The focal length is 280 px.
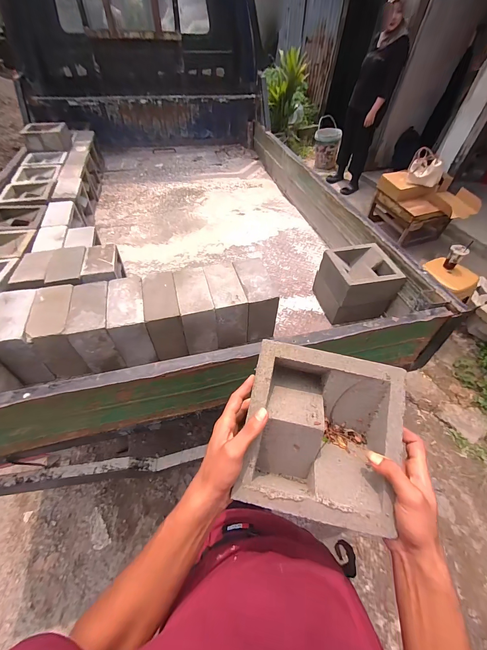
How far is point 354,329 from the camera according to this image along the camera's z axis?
0.717 m

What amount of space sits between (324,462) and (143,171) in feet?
6.895

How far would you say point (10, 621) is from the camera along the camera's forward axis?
992mm

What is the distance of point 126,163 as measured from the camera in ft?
6.423

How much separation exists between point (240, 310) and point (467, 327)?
1.799 metres

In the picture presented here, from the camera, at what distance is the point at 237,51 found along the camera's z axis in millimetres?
1739

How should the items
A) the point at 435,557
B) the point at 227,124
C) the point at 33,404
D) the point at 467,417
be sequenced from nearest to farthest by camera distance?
the point at 435,557
the point at 33,404
the point at 467,417
the point at 227,124

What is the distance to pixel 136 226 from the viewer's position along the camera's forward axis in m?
1.453

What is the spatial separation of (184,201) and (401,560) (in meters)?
1.757

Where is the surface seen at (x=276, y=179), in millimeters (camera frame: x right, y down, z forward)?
(221, -978, 1856)

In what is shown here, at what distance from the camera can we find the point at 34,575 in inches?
42.34

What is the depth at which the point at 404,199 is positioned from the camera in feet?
7.114

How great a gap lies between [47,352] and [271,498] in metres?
0.724

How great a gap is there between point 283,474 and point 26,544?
4.576 ft

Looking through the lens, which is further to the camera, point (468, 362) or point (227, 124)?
point (227, 124)

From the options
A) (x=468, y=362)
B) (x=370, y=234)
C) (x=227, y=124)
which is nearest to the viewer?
(x=370, y=234)

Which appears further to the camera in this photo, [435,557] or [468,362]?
[468,362]

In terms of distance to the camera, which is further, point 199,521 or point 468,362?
point 468,362

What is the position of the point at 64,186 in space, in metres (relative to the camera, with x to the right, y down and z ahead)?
(-0.828, -0.640, 1.278)

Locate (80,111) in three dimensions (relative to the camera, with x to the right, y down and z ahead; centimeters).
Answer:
(-107.0, -139.6, 180.8)

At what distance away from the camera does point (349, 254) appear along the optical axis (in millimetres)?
1002

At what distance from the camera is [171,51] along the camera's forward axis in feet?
5.479

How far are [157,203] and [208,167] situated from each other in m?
0.592
